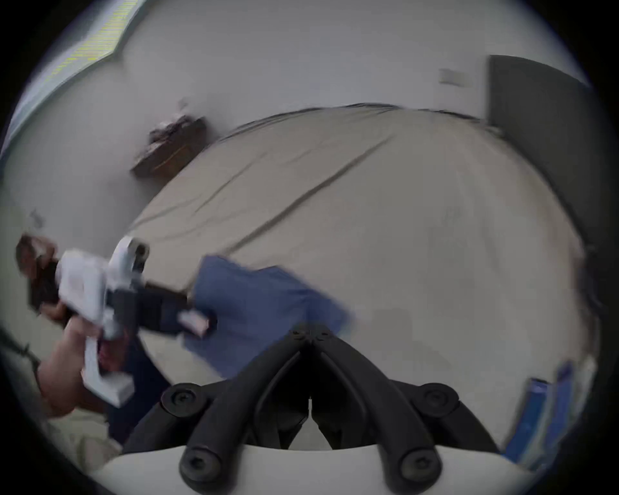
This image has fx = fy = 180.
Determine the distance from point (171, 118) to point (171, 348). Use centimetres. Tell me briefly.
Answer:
The distance of point (171, 118) from point (171, 348) is about 194.9 centimeters.
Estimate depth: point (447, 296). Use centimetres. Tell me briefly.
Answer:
The camera sees point (447, 296) at a depth of 21.6 centimeters.
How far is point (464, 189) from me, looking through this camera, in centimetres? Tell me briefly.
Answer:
In camera coordinates, point (464, 189) has a depth of 33.2 centimeters.
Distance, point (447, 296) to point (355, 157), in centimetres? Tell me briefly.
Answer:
Measured in 3D, the distance from point (447, 296) to point (355, 157) is 44.0 centimeters.
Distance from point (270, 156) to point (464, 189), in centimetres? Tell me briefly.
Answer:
The direct distance between point (464, 189) and point (270, 156) works out to 63.0 centimeters.
